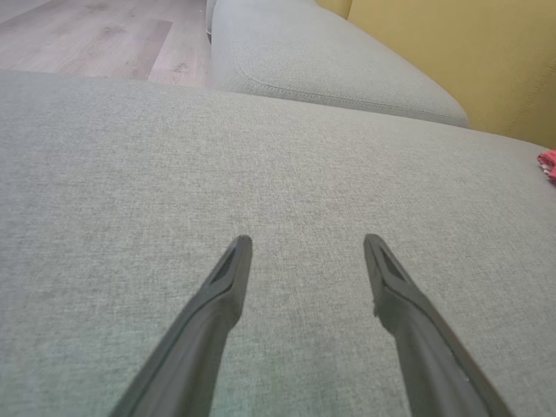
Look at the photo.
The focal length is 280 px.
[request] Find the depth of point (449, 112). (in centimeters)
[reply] It's about 59 cm away.
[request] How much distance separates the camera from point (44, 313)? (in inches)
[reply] Approximately 5 in.
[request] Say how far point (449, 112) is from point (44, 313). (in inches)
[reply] My estimate is 28 in.
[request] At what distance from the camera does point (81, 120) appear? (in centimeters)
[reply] I'd say 22 cm.
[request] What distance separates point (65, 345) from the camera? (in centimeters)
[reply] It's about 11 cm away.
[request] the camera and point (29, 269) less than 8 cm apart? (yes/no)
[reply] No
